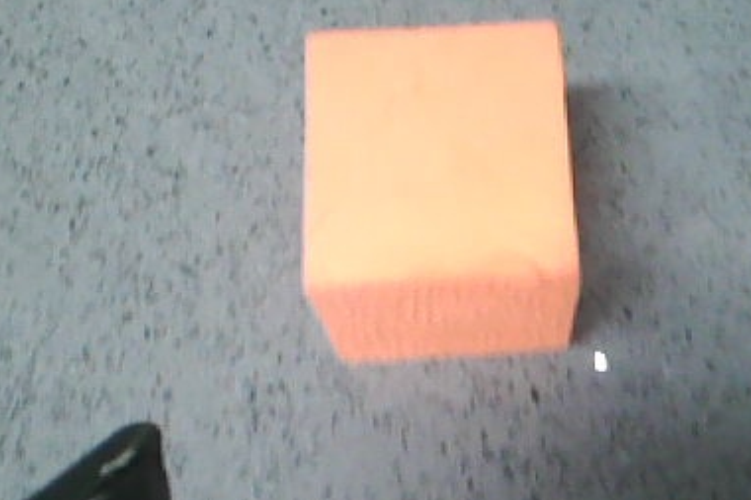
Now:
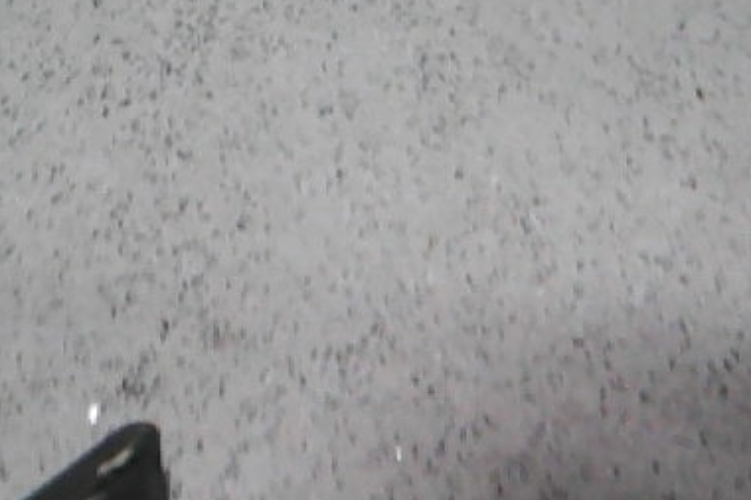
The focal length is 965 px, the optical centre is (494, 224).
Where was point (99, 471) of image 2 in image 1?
on the gripper
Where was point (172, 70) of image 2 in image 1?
out of view
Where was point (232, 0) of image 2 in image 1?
[49, 357]
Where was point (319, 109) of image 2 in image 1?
hidden
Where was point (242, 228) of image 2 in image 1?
out of view
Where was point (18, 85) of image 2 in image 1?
out of view
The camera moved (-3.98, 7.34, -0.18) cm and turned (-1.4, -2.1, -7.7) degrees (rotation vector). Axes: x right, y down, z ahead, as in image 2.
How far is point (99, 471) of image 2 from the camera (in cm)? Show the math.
Match in image 1: it moves with the camera, so can't triangulate
Depth by eye ≈ 9.9 cm
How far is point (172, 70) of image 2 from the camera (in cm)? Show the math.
Match in image 1: out of view, so can't triangulate
Depth by eye ≈ 25.4 cm
